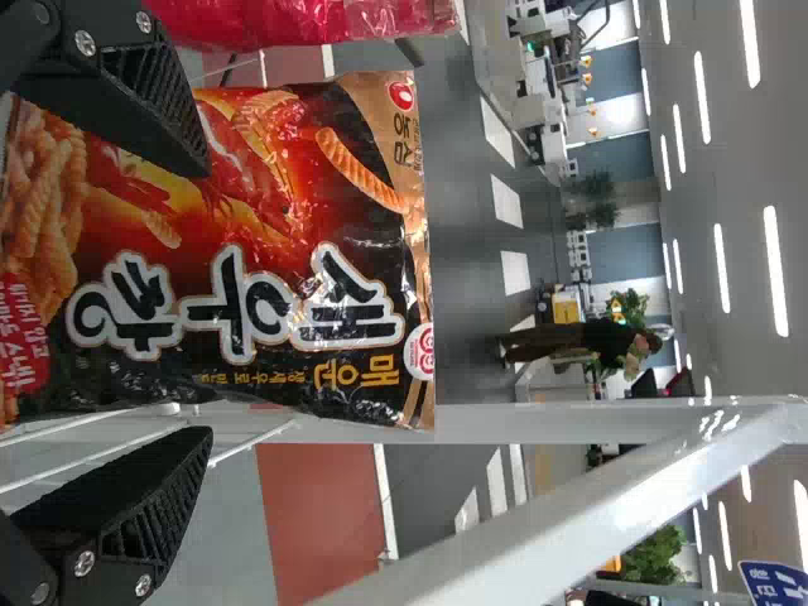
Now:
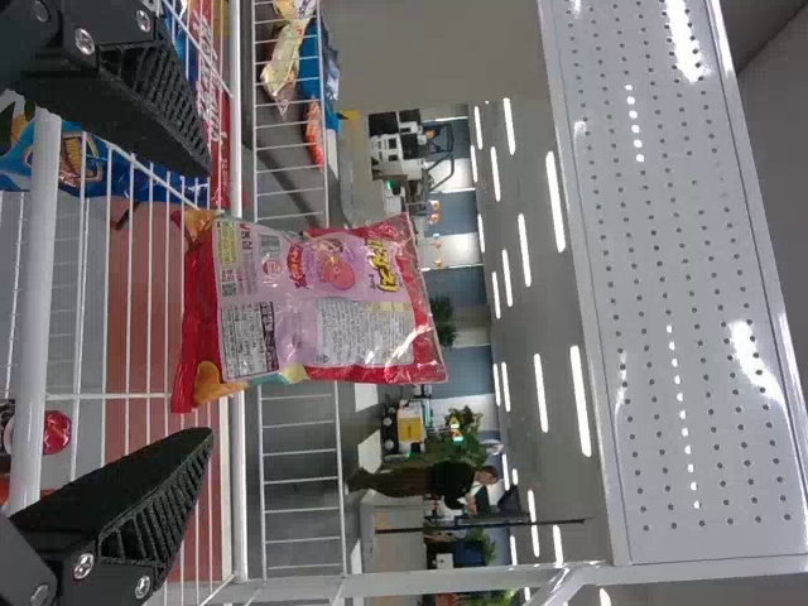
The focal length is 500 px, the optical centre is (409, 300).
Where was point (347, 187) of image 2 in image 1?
[480, 53]
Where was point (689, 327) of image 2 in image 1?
out of view
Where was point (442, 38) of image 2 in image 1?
out of view
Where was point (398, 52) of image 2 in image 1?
out of view
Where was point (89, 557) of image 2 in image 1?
on the gripper
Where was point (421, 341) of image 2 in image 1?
out of view
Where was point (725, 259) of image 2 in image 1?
out of view
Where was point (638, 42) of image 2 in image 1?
out of view
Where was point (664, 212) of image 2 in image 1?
out of view
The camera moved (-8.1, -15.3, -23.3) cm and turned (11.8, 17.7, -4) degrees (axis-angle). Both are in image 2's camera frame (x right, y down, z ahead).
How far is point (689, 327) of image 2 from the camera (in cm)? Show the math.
Same point in image 1: out of view, so can't triangulate
Estimated depth ~ 46.5 cm
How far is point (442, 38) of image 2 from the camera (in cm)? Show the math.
Same point in image 1: out of view, so can't triangulate
Estimated depth ~ 200.5 cm
